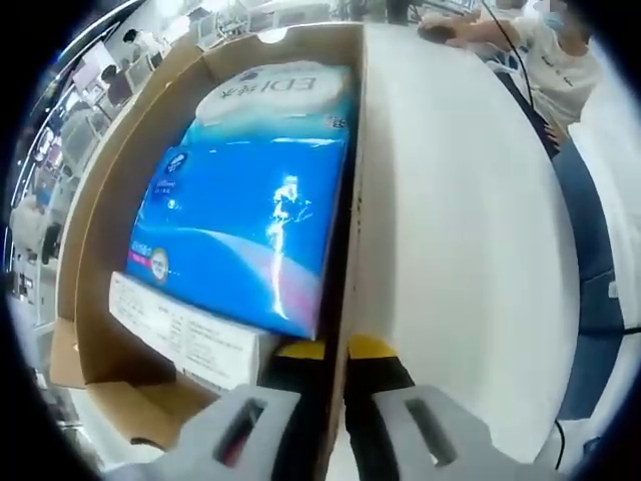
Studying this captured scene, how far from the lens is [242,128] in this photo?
0.11 metres

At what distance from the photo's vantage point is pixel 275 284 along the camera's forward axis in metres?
0.08

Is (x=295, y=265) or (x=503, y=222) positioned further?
(x=503, y=222)

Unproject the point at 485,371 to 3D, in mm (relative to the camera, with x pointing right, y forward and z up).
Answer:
(113, 101, -93)

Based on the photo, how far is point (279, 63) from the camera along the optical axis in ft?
0.41

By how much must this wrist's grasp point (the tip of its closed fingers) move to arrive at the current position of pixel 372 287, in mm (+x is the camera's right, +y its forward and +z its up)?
(29, 4, 23)

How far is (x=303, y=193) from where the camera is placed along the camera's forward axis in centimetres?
8.6

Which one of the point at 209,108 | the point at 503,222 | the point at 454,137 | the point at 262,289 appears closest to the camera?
the point at 262,289

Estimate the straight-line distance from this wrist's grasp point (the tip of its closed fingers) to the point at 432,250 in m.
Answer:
0.09

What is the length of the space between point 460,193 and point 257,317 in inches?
6.35

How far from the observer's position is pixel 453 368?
10.7cm

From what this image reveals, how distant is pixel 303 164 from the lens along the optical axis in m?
0.09

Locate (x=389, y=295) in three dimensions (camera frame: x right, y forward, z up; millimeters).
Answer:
(37, 126, -33)

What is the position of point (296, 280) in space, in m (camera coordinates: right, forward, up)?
(-0.012, 0.077, -0.014)

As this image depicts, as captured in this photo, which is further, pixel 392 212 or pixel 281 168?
pixel 392 212

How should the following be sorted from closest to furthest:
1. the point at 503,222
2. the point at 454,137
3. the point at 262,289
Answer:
the point at 262,289, the point at 503,222, the point at 454,137

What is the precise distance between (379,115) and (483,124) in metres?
0.13

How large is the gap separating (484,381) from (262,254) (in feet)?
0.56

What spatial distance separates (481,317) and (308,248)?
129 millimetres

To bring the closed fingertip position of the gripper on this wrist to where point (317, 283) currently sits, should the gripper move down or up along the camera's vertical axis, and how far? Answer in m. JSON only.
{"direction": "up", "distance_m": 0.036}

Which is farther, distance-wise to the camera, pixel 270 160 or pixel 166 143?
pixel 166 143

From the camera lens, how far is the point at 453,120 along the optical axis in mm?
166

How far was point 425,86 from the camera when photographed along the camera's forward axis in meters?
0.19

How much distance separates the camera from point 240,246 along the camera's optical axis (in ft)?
0.27

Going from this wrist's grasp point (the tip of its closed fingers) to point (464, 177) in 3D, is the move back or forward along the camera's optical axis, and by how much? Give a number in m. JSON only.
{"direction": "forward", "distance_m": 0.022}

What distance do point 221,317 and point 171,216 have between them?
0.06 metres

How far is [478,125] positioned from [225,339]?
0.28 metres
